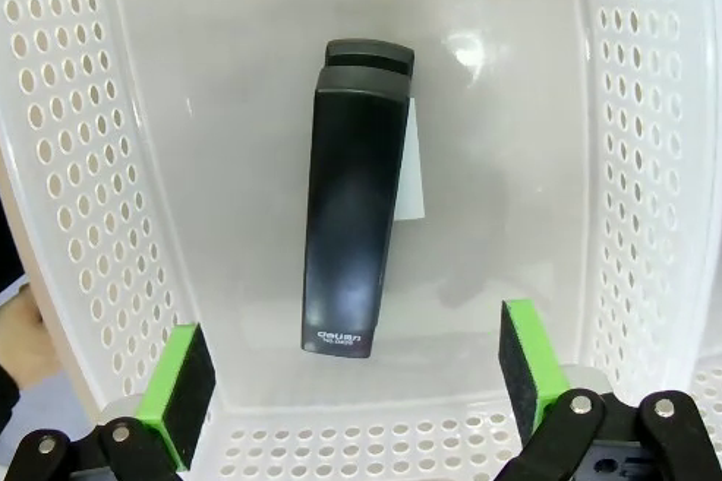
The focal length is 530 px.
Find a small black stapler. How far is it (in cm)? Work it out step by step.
Location: (355, 199)
Edges: (308, 195), (395, 200)
Span in pixels = sqrt((395 - 308)^2 + (200 - 195)^2) = 87 px
True span: about 2.8 cm
Depth = focal length * true span / span in pixels = 530 * 2.8 / 87 = 17.1 cm
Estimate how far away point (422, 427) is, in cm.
23.3
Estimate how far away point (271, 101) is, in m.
0.21
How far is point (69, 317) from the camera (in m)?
0.17
